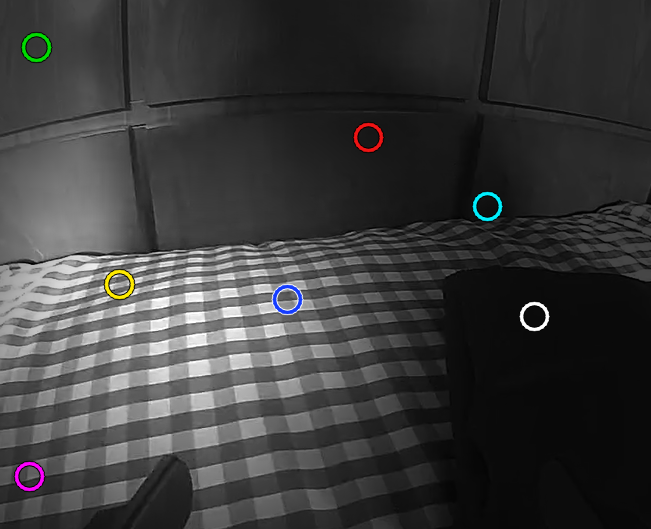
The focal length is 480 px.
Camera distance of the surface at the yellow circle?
41.1 cm
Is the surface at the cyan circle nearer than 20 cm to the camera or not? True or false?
false
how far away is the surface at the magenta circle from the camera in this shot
22.3 cm
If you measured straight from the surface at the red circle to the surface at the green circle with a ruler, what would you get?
37.2 cm
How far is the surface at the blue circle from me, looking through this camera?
37.9 cm
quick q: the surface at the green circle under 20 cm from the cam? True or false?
false
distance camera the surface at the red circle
51.8 cm
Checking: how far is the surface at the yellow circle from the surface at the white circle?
34.7 cm
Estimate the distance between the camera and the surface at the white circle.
28.5 cm
